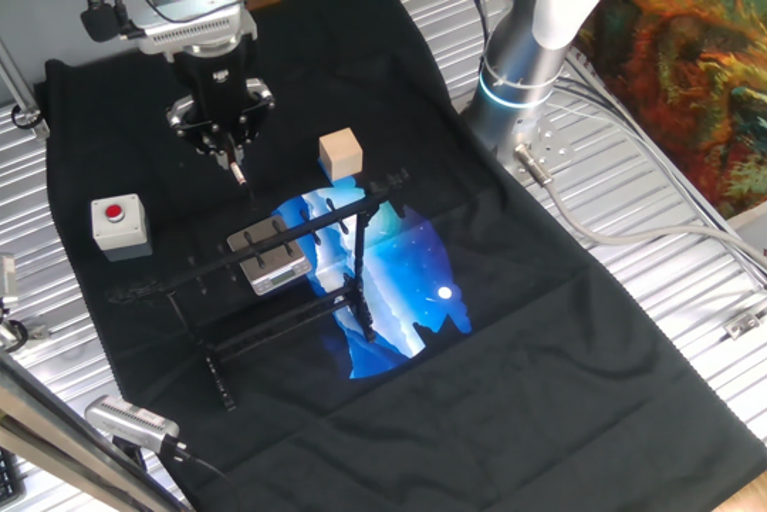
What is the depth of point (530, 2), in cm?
90.4
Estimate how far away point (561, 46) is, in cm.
98.1
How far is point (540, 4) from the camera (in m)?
0.891
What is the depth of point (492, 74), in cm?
106.1
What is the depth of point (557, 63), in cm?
101.6
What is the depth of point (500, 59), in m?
1.024
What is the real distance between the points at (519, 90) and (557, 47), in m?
0.094
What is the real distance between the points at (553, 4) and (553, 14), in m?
0.019
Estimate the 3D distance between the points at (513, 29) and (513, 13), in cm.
2.3
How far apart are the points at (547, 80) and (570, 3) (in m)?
0.163
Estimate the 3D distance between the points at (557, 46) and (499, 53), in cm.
8.9
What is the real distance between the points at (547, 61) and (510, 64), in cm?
5.5
